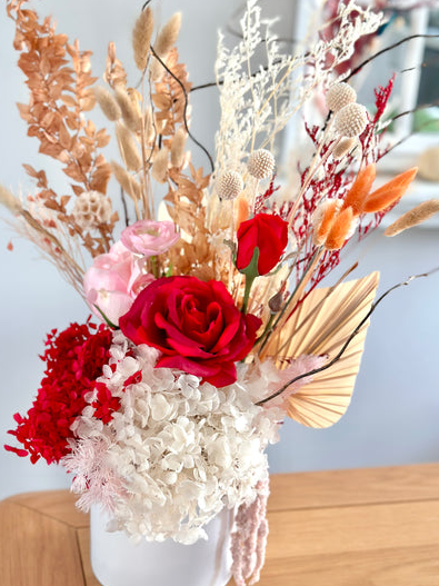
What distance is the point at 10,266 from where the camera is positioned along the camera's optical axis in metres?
1.34

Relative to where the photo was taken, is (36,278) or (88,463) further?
(36,278)

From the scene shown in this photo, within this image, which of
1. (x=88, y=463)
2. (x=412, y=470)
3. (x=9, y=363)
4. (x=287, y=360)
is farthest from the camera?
(x=9, y=363)

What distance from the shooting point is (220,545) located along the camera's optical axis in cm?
83

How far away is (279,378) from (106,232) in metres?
0.25

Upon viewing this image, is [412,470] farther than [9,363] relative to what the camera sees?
No

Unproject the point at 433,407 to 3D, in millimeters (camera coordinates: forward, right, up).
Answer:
(1739, 504, -269)

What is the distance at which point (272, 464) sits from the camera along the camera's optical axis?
5.41 feet

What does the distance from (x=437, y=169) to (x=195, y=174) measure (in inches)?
36.5

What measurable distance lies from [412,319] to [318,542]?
0.76m

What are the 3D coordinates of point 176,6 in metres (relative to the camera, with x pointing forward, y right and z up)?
(1.27, -0.07, 0.49)

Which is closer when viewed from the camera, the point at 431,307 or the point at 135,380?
the point at 135,380

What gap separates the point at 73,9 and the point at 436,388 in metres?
1.13

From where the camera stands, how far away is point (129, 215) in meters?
1.37

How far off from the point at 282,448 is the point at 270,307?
39.2 inches

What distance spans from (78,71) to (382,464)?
1273 mm

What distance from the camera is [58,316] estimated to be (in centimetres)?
140

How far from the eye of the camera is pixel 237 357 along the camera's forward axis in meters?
0.68

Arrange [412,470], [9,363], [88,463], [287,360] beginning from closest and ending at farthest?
[88,463] → [287,360] → [412,470] → [9,363]

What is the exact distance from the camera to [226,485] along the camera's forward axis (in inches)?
27.7

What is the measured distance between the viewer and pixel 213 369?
669mm

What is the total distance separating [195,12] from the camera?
4.18ft

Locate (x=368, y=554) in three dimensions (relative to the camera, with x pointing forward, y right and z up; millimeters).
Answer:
(964, 195, -342)
